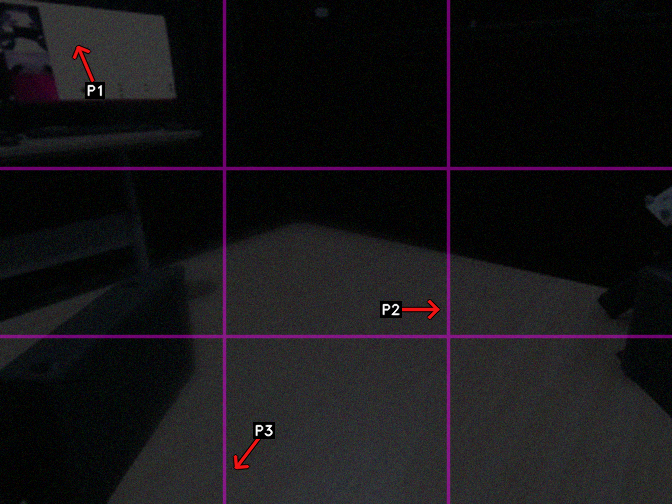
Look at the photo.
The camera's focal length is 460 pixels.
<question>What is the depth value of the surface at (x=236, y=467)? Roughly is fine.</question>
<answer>0.26 m</answer>
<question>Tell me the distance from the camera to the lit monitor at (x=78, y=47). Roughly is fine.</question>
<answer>1.78 m</answer>
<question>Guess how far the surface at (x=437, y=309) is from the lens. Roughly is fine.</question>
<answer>0.43 m</answer>
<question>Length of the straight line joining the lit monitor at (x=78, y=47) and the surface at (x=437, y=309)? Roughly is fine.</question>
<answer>1.91 m</answer>
